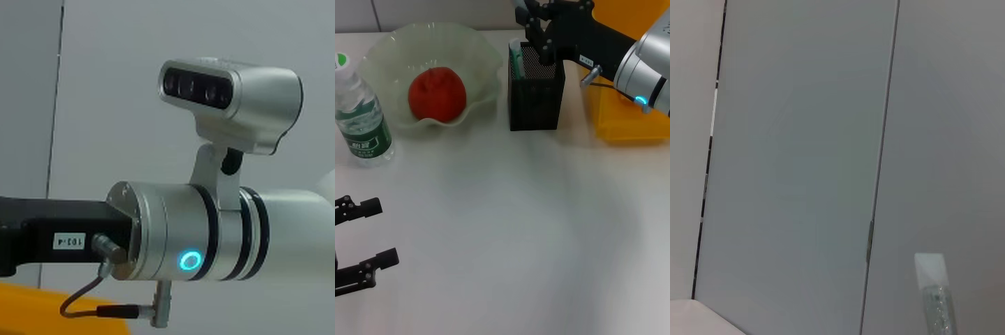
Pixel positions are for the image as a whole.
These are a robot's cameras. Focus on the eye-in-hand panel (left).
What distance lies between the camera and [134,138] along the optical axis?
3.260 ft

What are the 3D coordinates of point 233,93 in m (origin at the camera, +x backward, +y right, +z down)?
(-0.480, 0.038, -0.042)

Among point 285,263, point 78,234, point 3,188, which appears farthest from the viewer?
point 3,188

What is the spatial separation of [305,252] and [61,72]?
521mm

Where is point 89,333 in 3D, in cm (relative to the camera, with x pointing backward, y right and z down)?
(-61.9, -5.9, 12.5)

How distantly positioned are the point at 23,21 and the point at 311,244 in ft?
1.60

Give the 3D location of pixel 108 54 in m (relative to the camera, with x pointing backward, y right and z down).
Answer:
(-1.000, -0.071, -0.135)

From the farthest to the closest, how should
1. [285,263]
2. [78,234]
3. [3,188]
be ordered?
[3,188]
[285,263]
[78,234]

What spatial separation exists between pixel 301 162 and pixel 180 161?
14.0cm

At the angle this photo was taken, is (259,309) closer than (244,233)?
No

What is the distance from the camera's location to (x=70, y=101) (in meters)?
1.01

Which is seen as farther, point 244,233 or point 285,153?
point 285,153

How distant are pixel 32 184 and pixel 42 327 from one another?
37.0 cm

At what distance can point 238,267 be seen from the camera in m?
0.55

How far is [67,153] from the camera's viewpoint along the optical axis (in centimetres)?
101.2

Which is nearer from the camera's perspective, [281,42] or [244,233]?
[244,233]

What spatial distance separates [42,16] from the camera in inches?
38.10

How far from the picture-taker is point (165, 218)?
50.8 centimetres

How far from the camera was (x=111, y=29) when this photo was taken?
99.9 cm

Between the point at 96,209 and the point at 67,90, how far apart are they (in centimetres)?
52.5

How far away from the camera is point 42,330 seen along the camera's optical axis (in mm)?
631

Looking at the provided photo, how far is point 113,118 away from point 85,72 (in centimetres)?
6.5

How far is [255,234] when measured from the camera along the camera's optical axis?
21.40 inches
